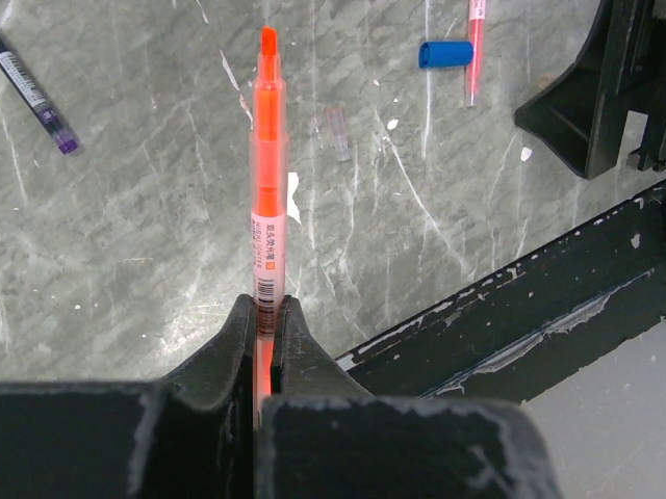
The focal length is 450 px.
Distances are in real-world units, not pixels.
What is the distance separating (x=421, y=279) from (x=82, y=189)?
0.767 feet

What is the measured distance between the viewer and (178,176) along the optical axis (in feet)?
0.881

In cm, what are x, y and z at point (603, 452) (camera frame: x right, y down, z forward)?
(24.1, 18.3, 42.2)

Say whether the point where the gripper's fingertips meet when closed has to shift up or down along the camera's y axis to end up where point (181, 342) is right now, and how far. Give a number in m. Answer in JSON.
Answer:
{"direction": "down", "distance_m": 0.043}

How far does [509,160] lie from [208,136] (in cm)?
21.2

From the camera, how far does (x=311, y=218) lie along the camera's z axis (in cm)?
30.0

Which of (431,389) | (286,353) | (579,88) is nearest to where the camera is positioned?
(286,353)

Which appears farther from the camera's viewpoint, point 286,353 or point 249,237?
point 249,237

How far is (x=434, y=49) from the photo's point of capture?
28.7 cm

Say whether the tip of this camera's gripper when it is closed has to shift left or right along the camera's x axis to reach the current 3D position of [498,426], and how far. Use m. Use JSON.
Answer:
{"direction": "right", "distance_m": 0.032}

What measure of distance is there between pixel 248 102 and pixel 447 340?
0.225 meters

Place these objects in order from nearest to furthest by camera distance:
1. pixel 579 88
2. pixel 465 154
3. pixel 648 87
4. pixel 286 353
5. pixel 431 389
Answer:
pixel 286 353
pixel 648 87
pixel 579 88
pixel 465 154
pixel 431 389

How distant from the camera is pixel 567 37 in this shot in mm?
328

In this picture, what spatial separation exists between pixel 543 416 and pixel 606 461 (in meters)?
0.093

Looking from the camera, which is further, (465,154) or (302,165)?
(465,154)

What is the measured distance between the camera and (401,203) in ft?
1.038

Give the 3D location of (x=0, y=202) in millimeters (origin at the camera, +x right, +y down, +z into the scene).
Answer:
(-192, -27, 241)

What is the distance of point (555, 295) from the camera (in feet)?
1.218

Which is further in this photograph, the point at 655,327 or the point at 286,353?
the point at 655,327

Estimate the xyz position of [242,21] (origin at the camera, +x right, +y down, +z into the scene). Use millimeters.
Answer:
(-54, -135, 262)

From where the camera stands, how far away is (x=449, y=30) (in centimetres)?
30.1

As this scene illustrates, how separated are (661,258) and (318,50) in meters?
0.329

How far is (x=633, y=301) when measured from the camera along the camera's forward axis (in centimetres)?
39.2

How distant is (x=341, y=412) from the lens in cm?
3.3

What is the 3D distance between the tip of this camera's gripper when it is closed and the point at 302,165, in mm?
160

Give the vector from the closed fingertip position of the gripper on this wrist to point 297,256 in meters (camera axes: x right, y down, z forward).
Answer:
(-0.005, -0.014, 0.154)

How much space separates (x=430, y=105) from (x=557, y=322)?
20.3cm
